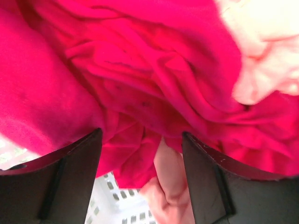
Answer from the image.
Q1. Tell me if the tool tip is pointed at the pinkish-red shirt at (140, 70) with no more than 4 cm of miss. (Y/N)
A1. N

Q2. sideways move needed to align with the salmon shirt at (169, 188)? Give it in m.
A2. 0.026 m right

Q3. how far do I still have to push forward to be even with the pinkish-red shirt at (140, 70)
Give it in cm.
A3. about 1.0 cm

